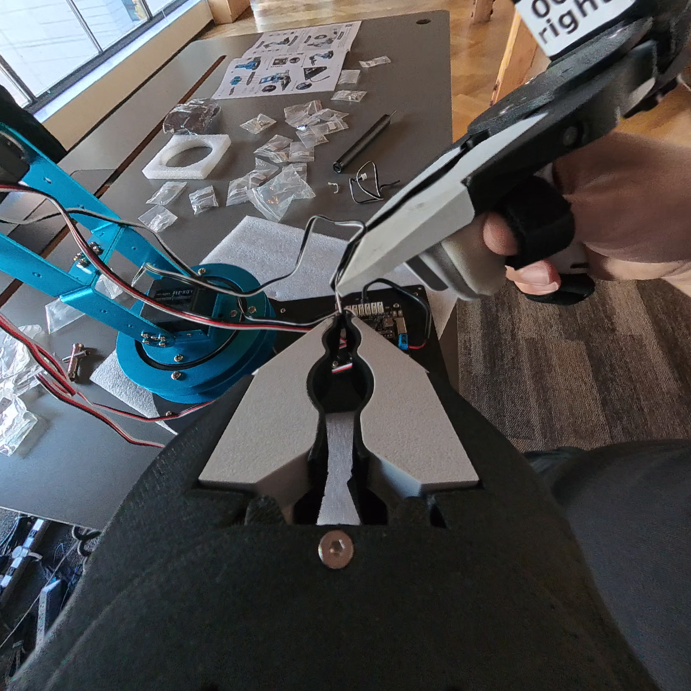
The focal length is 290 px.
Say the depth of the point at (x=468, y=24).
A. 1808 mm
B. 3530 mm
B. 3530 mm
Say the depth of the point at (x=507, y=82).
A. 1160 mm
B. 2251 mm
B. 2251 mm
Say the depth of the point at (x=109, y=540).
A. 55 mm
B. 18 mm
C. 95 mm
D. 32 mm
A. 55 mm
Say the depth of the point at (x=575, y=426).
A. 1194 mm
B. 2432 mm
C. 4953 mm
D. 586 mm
A. 1194 mm
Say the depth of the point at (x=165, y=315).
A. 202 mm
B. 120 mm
A. 202 mm
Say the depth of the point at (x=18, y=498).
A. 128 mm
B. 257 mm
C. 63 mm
B. 257 mm
